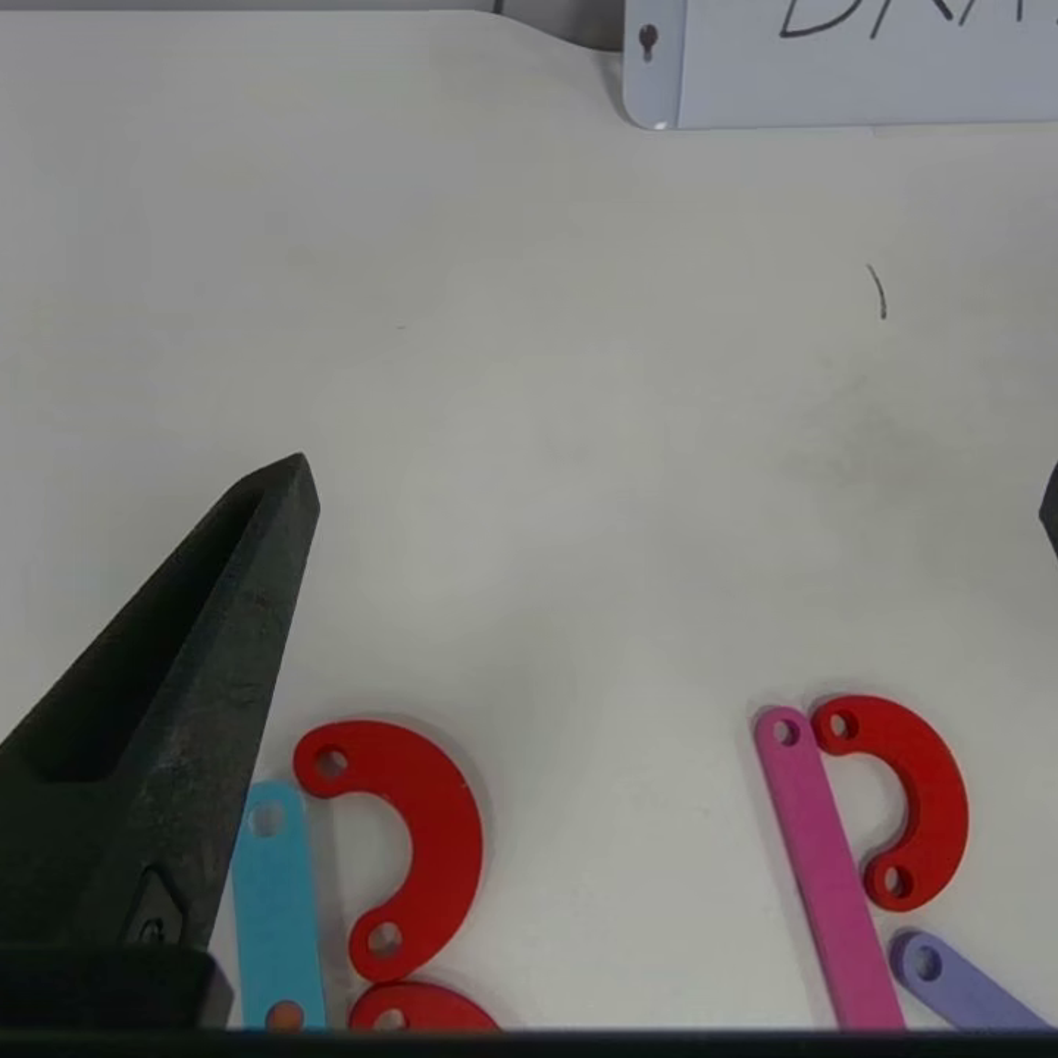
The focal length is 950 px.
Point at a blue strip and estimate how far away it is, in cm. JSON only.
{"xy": [274, 886], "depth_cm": 24.9}
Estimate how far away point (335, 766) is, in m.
0.272
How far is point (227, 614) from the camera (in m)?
0.092
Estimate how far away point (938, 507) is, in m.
0.358
